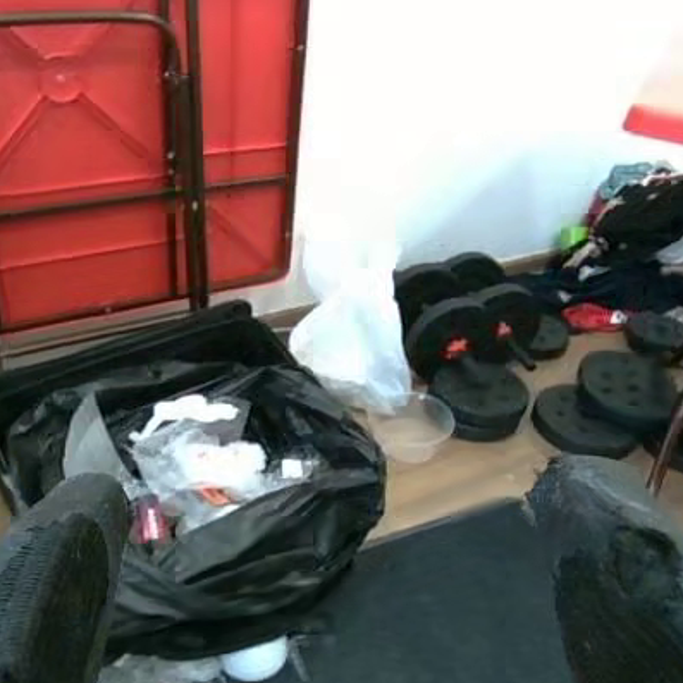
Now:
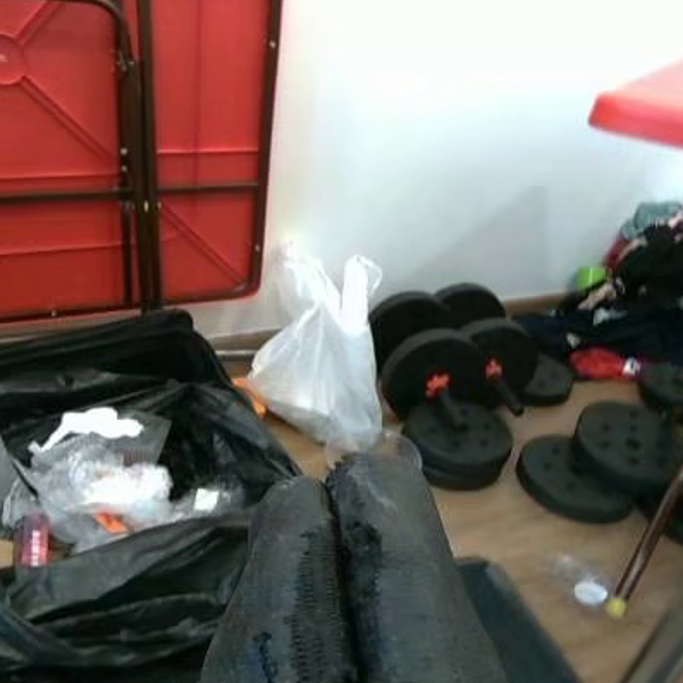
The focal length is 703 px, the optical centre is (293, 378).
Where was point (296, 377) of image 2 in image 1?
[332, 351]
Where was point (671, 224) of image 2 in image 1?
[644, 183]
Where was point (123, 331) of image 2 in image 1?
[194, 324]
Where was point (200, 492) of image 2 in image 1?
[285, 462]
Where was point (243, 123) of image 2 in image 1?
[274, 121]
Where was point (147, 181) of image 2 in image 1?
[195, 182]
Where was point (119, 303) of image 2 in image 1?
[166, 296]
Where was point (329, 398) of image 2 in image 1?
[362, 368]
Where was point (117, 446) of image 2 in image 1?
[212, 429]
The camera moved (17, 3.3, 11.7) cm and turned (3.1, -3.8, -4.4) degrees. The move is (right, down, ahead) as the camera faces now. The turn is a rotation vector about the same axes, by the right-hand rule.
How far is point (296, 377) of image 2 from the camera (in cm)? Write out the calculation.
Match in image 1: (332, 351)
Lens distortion: small
Without the rotation = (332, 351) rotated by (-3.1, 3.8, 4.4) degrees = (379, 394)
Shift in x = 379 - 296 = 83 px
Pixels from centre = 379 - 293 = 86 px
Depth = (focal length * move right - pixels from centre * move ahead) / shift = (703 * 17 - 86 * 11.7) / 83 = (11951 - 1006.2) / 83 = 10944.8 / 83 = 131.9 cm
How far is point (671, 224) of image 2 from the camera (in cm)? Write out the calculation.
Match in image 1: (644, 183)
Lens distortion: small
Without the rotation = (644, 183) rotated by (-3.1, 3.8, 4.4) degrees = (712, 247)
Shift in x = 712 - 671 = 41 px
Pixels from centre = 712 - 293 = 419 px
Depth = (focal length * move right - pixels from centre * move ahead) / shift = (703 * 17 - 419 * 11.7) / 41 = (11951 - 4902.3) / 41 = 7048.7 / 41 = 171.9 cm
